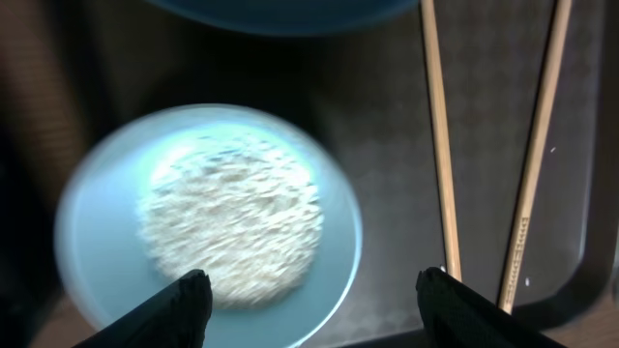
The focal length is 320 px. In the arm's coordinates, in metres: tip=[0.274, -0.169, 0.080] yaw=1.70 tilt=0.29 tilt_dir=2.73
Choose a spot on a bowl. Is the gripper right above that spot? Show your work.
Bowl: at (112, 278)
Where the gripper would land: (288, 210)
Offset right in the image ≈ -0.081 m
Offset up in the image ≈ -0.024 m
Image right, in the arm's axes = (cos(yaw), sin(yaw)) = (cos(1.70), sin(1.70)) = (-0.129, 0.992)
Image up, in the arm's axes = (-sin(yaw), cos(yaw)) = (-0.992, -0.129)
Move = offset right × image right + offset up × image up = -0.081 × (-0.129, 0.992) + (-0.024) × (-0.992, -0.129) = (0.034, -0.077) m
Target = tip + move = (0.274, -0.169) + (0.034, -0.077) = (0.308, -0.246) m
Distance to move = √(0.034² + (-0.077)²) = 0.084 m
Lined up (within 0.02 m)? 0.084 ≥ 0.02, so no
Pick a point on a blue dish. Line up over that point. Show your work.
Blue dish: at (265, 17)
Where the gripper would land: (288, 210)
Offset right in the image ≈ -0.011 m
Offset up in the image ≈ 0.088 m
Image right, in the arm's axes = (cos(yaw), sin(yaw)) = (cos(1.70), sin(1.70)) = (-0.129, 0.992)
Image up, in the arm's axes = (-sin(yaw), cos(yaw)) = (-0.992, -0.129)
Move = offset right × image right + offset up × image up = -0.011 × (-0.129, 0.992) + 0.088 × (-0.992, -0.129) = (-0.086, -0.022) m
Target = tip + move = (0.274, -0.169) + (-0.086, -0.022) = (0.188, -0.191) m
Distance to move = √((-0.086)² + (-0.022)²) = 0.089 m
Lined up before moving (within 0.02 m)? 0.089 ≥ 0.02, so no
